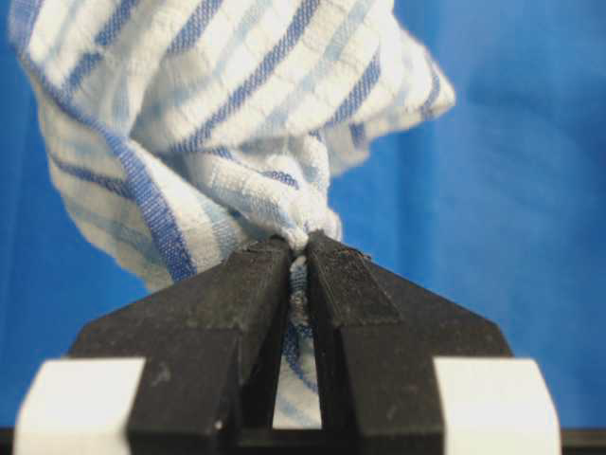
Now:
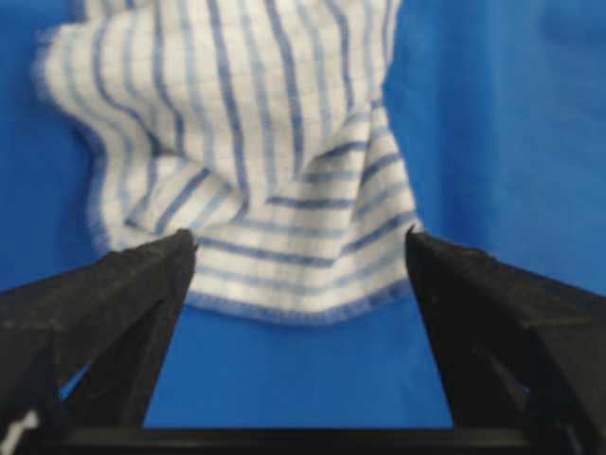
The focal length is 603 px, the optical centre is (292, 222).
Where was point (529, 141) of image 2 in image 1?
[460, 184]
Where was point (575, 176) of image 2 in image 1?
[491, 208]
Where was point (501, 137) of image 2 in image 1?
[441, 181]
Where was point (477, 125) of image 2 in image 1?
[425, 172]
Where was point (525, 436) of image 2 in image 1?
on the gripper
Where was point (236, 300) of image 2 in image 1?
hidden
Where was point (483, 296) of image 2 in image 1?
on the gripper
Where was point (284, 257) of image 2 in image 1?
hidden
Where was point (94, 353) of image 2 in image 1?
on the gripper
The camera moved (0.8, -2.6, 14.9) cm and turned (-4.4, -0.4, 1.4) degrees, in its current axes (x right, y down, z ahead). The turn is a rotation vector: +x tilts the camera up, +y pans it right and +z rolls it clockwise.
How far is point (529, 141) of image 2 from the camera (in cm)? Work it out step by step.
In image 1: (460, 184)
Lens distortion: small
Corrected for the turn = (460, 184) rotated by (4.4, 0.4, -1.4) degrees = (464, 133)
Disparity in x = 464 - 529 = -65 px
Pixels from centre = 464 - 292 = 172 px
Depth = (focal length * move right - pixels from centre * move ahead) / disparity = (603 * 0.8 - 172 * 14.9) / (-65) = (482.4 - 2562.8) / (-65) = -2080.4 / (-65) = 32.0 cm
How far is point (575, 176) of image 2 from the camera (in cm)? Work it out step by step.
In image 1: (491, 208)
Lens distortion: small
Corrected for the turn = (491, 208) rotated by (4.4, 0.4, -1.4) degrees = (496, 156)
Disparity in x = 496 - 575 = -79 px
Pixels from centre = 496 - 292 = 204 px
Depth = (focal length * move right - pixels from centre * move ahead) / disparity = (603 * 0.8 - 204 * 14.9) / (-79) = (482.4 - 3039.6) / (-79) = -2557.2 / (-79) = 32.4 cm
